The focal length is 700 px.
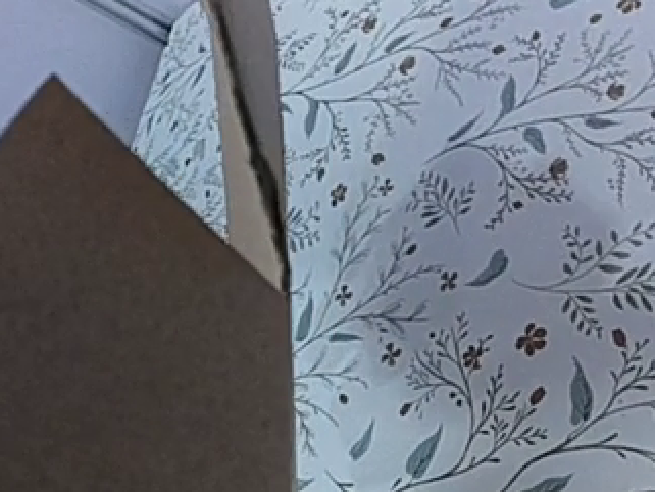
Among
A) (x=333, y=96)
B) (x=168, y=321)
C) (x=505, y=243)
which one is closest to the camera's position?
(x=168, y=321)

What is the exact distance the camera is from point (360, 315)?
431 mm

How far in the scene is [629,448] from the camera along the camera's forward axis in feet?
0.91

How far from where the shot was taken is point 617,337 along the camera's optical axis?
302 mm

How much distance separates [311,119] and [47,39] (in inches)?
17.57

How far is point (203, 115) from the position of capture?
0.69m

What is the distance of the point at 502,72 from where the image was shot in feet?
1.36

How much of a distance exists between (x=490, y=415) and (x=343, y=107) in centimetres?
27.4

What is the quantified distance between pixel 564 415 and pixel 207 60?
22.52 inches

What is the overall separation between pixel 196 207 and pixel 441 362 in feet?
1.09

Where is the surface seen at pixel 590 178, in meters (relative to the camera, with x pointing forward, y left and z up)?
(0.343, -0.136, 0.035)

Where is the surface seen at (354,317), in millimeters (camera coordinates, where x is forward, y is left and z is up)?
(434, -17, -45)

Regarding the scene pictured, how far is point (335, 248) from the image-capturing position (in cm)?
47.0

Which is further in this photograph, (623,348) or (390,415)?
(390,415)

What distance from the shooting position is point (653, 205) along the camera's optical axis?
1.020 ft

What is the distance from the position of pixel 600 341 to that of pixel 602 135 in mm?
110

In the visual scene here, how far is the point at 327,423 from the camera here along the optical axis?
0.42 metres

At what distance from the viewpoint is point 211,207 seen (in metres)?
0.61

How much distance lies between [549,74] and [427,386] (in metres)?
0.19

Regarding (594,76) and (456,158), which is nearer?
(594,76)

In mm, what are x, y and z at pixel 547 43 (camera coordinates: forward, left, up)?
(394, -133, 121)

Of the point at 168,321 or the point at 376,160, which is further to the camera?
the point at 376,160

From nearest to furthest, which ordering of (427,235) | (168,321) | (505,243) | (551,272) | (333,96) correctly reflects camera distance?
(168,321), (551,272), (505,243), (427,235), (333,96)
